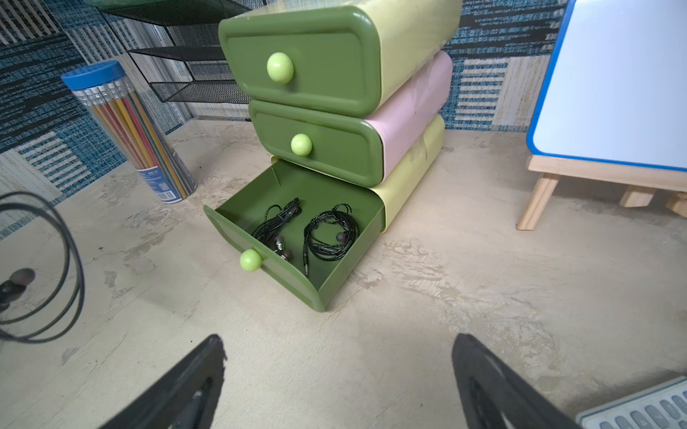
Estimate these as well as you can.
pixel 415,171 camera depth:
328 mm
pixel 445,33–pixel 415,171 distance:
146 mm
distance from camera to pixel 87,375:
254 mm
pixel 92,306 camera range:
314 mm
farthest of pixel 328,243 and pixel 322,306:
pixel 328,243
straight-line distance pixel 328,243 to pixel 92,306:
318 mm
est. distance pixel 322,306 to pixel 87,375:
260 mm
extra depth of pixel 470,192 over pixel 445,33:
90 mm
